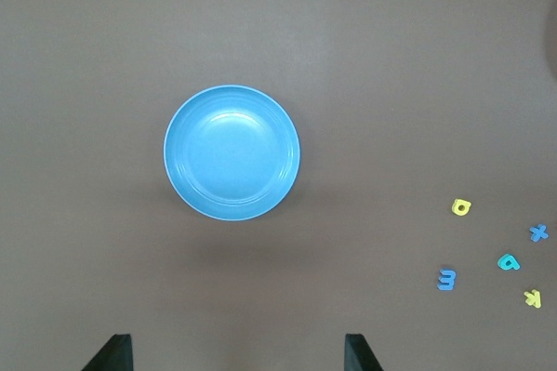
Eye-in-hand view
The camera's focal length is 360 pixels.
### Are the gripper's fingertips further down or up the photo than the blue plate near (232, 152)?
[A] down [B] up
[A] down

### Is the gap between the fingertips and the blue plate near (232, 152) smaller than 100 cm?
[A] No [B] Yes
[B] Yes

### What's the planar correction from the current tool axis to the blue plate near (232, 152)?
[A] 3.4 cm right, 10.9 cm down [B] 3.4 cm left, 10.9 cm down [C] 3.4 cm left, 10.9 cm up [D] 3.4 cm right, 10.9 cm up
[C] 3.4 cm left, 10.9 cm up

